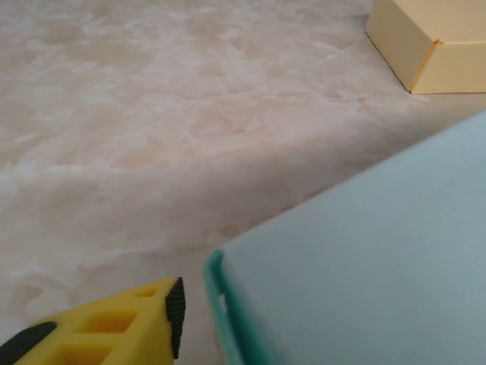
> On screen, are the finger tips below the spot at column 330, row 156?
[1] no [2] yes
2
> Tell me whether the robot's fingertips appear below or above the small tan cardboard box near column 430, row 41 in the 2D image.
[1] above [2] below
2
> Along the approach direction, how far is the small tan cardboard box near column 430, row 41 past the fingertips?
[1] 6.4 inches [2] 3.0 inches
1
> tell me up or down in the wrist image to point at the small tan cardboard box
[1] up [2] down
1
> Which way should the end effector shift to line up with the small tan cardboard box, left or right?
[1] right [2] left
1
